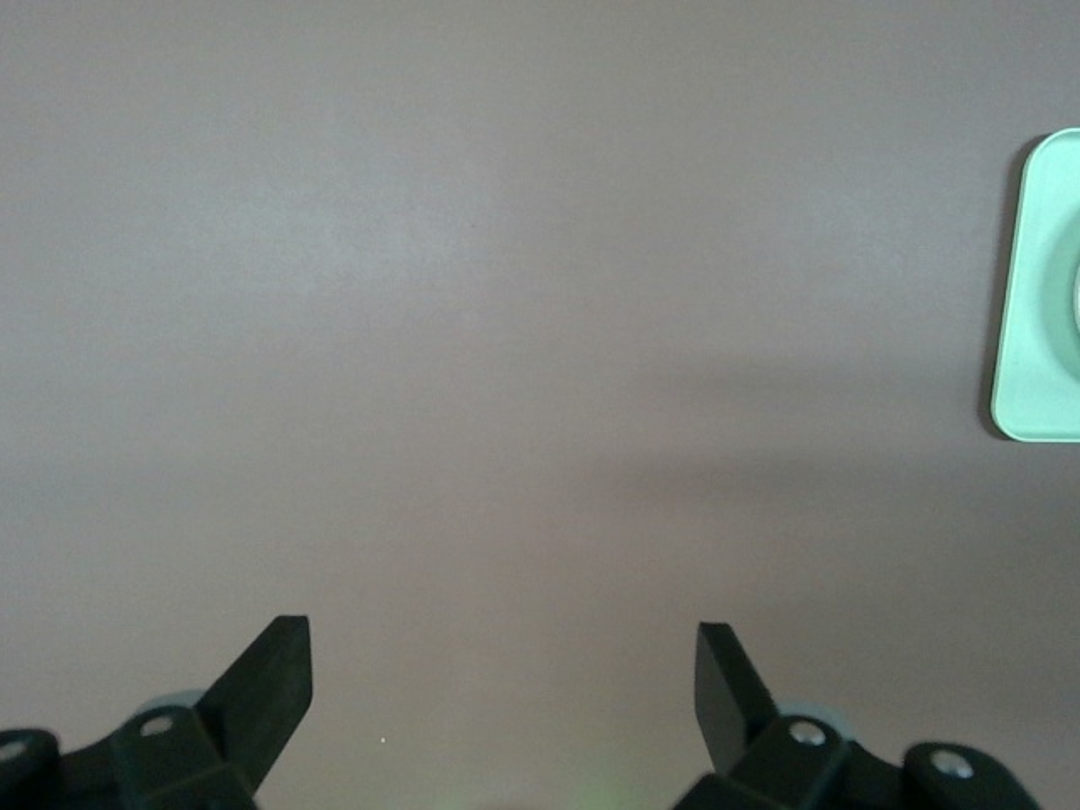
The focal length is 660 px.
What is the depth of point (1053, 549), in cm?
61.3
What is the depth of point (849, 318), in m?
0.579
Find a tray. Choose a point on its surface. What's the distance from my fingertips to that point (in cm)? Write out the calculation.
Where the fingertips would meet: pixel (504, 659), depth ≈ 16.4 cm
Tray: pixel (1033, 304), depth ≈ 56.7 cm
Ahead = object depth - fingertip depth = 56.7 - 16.4 = 40.3 cm
Right of the fingertips ≈ 43.7 cm
Down from the fingertips ≈ -15.6 cm
Distance = sqrt(ahead^2 + right^2 + down^2) = sqrt(40.3^2 + 43.7^2 + (-15.6)^2) = 61.5 cm
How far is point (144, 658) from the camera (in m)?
0.649
